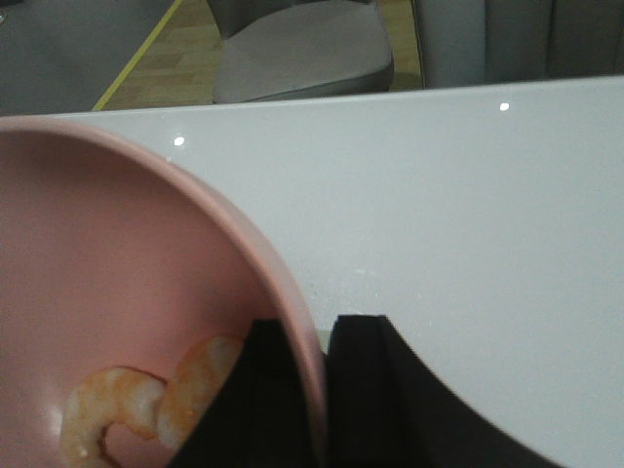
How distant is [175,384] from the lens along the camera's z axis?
0.146 meters

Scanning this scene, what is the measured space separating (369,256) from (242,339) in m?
0.281

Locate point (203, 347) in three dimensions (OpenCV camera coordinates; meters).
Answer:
(-0.032, 0.038, 0.146)

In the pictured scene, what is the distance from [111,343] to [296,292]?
8.4cm

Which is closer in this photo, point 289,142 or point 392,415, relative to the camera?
point 392,415

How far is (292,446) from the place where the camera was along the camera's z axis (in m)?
0.073

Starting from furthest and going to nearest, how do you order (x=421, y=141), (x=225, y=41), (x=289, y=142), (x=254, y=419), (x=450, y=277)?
(x=225, y=41) → (x=289, y=142) → (x=421, y=141) → (x=450, y=277) → (x=254, y=419)

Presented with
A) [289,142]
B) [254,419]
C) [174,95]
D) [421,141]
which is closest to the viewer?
[254,419]

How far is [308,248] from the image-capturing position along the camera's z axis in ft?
1.421

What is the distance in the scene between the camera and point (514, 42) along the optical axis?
35.71 inches

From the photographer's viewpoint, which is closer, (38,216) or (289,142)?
(38,216)

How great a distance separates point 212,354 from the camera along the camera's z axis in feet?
0.469

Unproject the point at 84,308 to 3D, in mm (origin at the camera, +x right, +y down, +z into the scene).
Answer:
(-70, 27, 150)

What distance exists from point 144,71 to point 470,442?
2631 millimetres

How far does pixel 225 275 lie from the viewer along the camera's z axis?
136mm

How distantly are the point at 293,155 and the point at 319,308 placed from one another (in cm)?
19.6

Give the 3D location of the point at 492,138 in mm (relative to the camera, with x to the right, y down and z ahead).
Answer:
(178, -82, 470)

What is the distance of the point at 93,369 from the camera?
0.505 feet

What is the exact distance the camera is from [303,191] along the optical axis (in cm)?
48.2

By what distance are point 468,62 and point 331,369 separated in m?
0.950

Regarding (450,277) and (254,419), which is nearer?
(254,419)

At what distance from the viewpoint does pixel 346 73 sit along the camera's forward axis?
1129mm

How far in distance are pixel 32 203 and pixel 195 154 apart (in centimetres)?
43.5
